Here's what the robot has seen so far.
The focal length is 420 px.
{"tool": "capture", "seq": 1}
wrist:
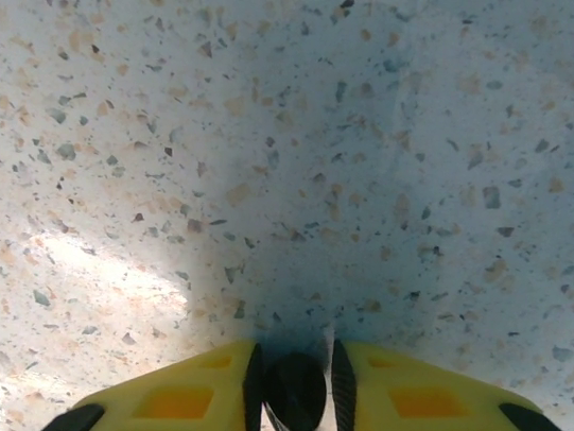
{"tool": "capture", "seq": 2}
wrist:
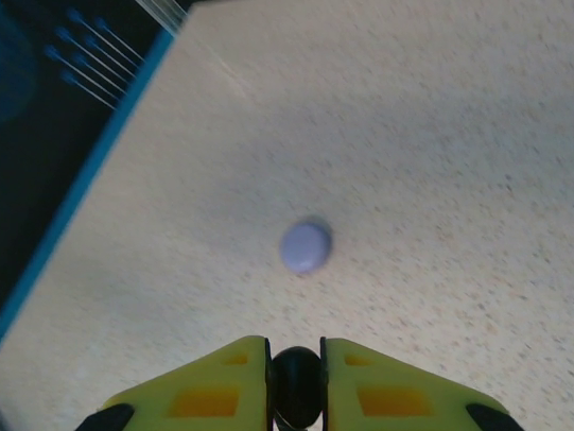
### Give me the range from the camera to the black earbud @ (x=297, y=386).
9.1 cm

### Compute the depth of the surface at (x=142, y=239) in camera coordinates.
54.8 cm

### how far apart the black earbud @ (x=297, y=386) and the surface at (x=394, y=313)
25.9 cm

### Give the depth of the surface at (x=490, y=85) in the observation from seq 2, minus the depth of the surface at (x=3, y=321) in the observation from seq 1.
27.0 cm

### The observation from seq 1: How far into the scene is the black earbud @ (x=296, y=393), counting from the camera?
8.9 cm

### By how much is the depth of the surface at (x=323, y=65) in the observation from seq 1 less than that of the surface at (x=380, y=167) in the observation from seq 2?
32.1 cm

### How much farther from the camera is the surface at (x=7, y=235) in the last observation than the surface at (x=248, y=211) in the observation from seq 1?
59.2 cm

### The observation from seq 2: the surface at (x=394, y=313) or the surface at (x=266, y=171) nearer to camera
The surface at (x=394, y=313)

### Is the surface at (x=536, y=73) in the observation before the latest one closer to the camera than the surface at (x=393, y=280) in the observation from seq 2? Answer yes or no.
Yes

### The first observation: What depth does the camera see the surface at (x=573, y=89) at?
7.2 cm

